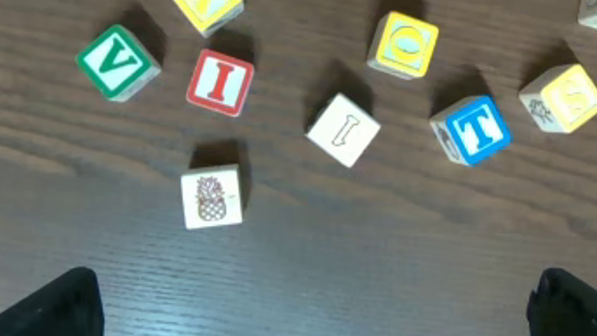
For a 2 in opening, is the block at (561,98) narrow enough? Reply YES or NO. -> YES
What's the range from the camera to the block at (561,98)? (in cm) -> 32.3
